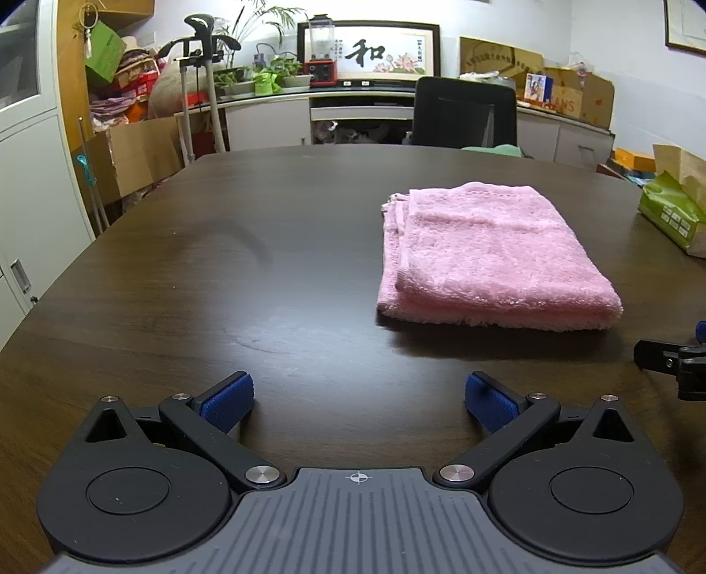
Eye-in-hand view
point (564, 239) range from camera = 218 millimeters
point (351, 236) range from camera = 275 millimeters
point (494, 444) vs point (224, 236) farther = point (224, 236)
